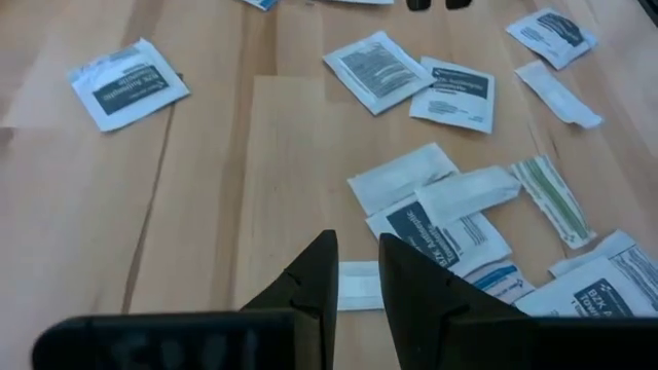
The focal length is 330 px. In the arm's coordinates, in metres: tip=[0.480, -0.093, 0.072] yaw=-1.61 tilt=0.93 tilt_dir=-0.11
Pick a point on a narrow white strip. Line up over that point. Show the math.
Narrow white strip: pixel (355, 286)
Going straight down, the gripper lands at: (343, 289)
Error right in the picture ≈ 0.005 m
Error up in the picture ≈ 0.001 m
Picture right, in the arm's axes = (cos(yaw), sin(yaw)) = (cos(-1.61), sin(-1.61)) = (-0.039, -0.999)
Picture up, in the arm's axes = (-sin(yaw), cos(yaw)) = (0.999, -0.039)
Move = error right × picture right + error up × picture up = 0.005 × (-0.039, -0.999) + 0.001 × (0.999, -0.039) = (0.001, -0.005) m
New position = tip + move = (0.480, -0.093) + (0.001, -0.005) = (0.481, -0.098) m
Length of the move = √(0.001² + (-0.005)²) = 0.005 m
Lined up before moving (within 0.02 m)? 0.005 < 0.02, so yes
